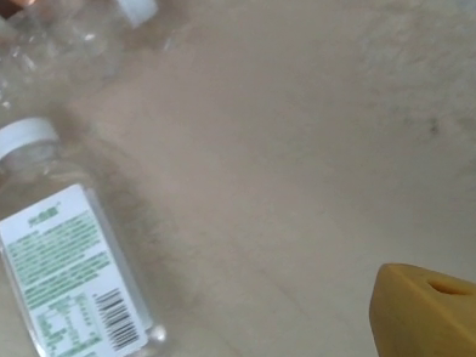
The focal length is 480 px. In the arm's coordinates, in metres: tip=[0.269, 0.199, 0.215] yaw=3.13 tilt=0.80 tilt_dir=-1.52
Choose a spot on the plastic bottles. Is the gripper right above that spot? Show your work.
Plastic bottles: at (66, 292)
Spot straight below the gripper: (205, 281)
Offset right in the image ≈ -0.073 m
Offset up in the image ≈ -0.006 m
Image right, in the arm's axes = (cos(yaw), sin(yaw)) = (cos(3.13), sin(3.13)) = (-1.000, 0.012)
Image up, in the arm's axes = (-sin(yaw), cos(yaw)) = (-0.012, -1.000)
Move = offset right × image right + offset up × image up = -0.073 × (-1.000, 0.012) + (-0.006) × (-0.012, -1.000) = (0.073, 0.005) m
New position = tip + move = (0.269, 0.199) + (0.073, 0.005) = (0.342, 0.204) m
Length of the move = √(0.073² + 0.005²) = 0.073 m
Lined up (within 0.02 m)? 0.073 ≥ 0.02, so no
